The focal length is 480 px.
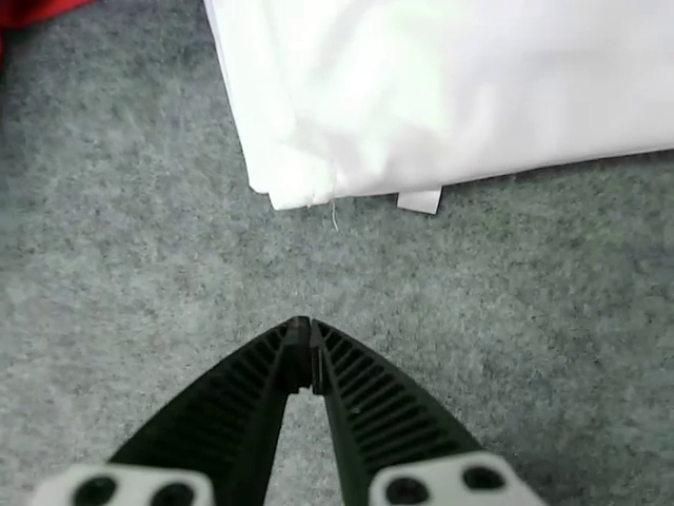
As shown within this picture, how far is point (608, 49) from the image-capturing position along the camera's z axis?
14.9 cm

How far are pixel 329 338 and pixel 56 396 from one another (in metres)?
0.14

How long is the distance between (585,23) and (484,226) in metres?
0.07

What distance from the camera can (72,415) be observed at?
8.03 inches

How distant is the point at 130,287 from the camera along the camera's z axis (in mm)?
187

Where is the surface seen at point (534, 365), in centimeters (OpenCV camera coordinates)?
(8.1, 4.5, 18.6)

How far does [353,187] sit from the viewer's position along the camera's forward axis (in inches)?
6.30

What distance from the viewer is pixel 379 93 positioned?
0.15m

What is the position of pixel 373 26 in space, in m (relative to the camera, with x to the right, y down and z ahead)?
(0.015, -0.069, 0.149)

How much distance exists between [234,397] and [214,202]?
0.305 feet

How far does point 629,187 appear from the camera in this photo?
0.17 m

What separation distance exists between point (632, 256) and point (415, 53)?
10.7 cm

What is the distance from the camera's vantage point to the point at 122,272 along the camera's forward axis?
0.18 meters

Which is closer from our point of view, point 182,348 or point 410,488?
point 410,488

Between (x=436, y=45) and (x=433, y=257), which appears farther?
(x=433, y=257)

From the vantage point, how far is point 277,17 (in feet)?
0.49

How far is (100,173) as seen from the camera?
17.5 centimetres

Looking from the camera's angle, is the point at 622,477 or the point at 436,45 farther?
the point at 622,477

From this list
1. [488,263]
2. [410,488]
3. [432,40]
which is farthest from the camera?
[488,263]

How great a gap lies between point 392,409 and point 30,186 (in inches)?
6.22

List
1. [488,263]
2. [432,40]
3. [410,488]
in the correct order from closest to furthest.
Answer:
[410,488], [432,40], [488,263]

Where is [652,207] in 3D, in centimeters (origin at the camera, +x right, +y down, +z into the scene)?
(11.4, -1.5, 16.8)

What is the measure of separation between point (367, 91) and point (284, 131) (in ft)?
0.10
